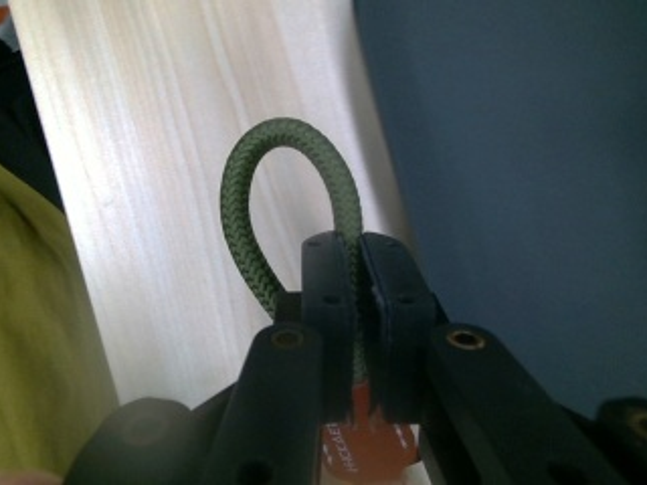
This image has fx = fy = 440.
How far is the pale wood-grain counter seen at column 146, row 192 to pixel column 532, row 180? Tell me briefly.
approx 14.9 centimetres

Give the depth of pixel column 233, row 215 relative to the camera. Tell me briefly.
Roughly 10.6 centimetres.

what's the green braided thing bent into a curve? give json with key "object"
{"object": "rope loop"}

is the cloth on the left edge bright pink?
no, it's yellow-green

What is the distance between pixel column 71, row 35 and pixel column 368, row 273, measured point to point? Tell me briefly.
17.0 centimetres

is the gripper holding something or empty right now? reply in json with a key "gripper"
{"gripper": "holding something"}

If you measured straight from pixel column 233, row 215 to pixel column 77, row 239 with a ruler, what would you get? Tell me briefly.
My estimate is 10.9 centimetres.

